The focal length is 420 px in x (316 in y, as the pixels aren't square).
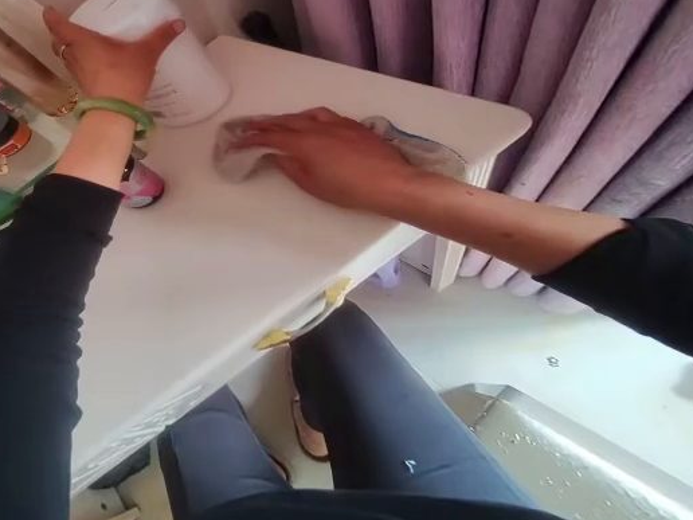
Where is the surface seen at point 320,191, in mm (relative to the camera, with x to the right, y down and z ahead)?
(-16, -70, 352)

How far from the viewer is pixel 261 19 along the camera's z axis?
1.682 feet

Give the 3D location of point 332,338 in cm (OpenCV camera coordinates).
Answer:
(-2.5, 13.4, 64.2)

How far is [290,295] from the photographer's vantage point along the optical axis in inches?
16.12

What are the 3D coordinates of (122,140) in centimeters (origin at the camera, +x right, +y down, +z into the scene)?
(-15.1, -11.0, 26.3)

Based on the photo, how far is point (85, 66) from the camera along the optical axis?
253 millimetres

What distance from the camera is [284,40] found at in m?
0.561

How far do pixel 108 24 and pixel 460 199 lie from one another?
1.067 feet

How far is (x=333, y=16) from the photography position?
0.422 m

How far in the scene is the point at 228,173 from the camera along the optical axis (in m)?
0.385

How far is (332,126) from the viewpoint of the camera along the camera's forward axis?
13.80 inches

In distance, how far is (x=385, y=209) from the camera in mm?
341

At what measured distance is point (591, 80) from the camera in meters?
0.364
